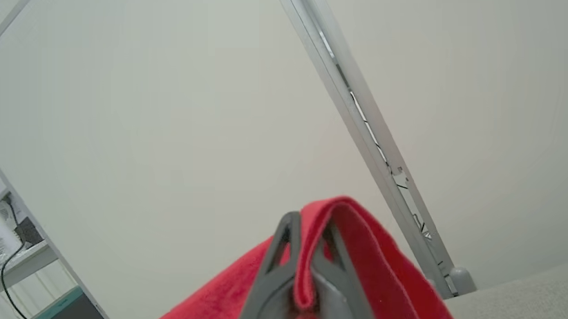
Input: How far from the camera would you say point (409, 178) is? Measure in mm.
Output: 681
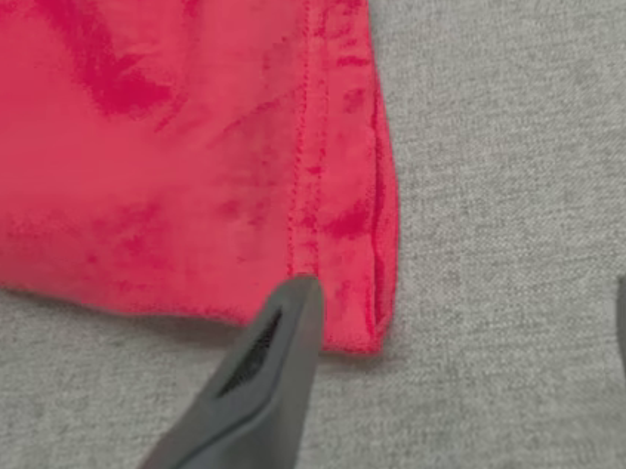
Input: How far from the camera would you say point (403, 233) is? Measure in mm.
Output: 152
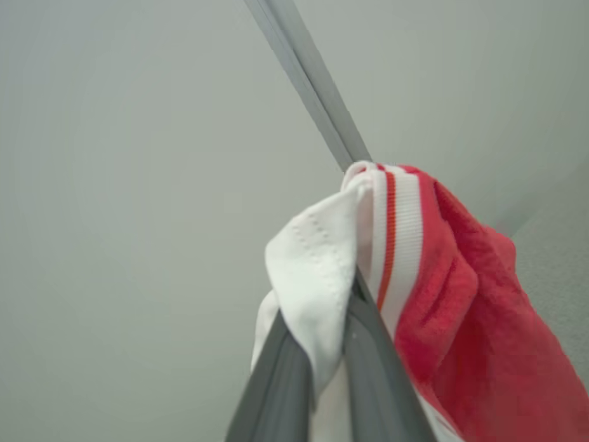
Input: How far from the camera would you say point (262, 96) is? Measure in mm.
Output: 520
